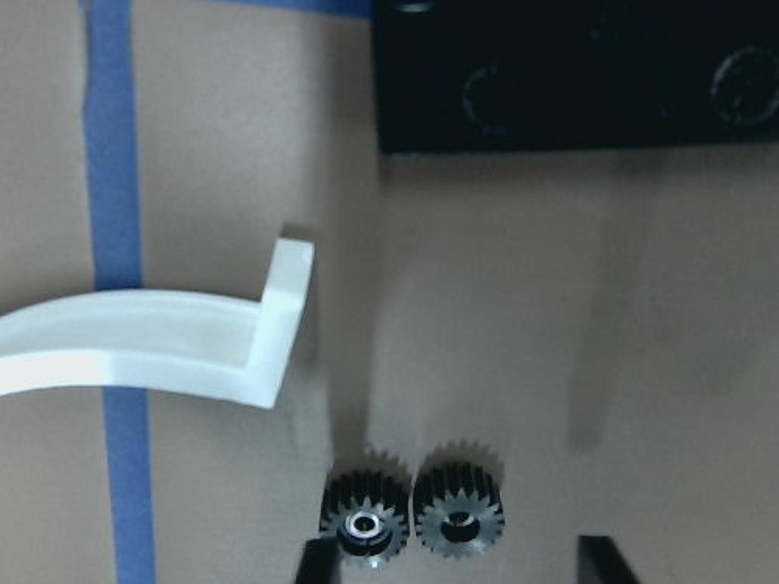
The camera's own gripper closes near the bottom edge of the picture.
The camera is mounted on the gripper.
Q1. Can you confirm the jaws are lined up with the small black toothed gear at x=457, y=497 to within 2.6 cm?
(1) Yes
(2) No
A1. 1

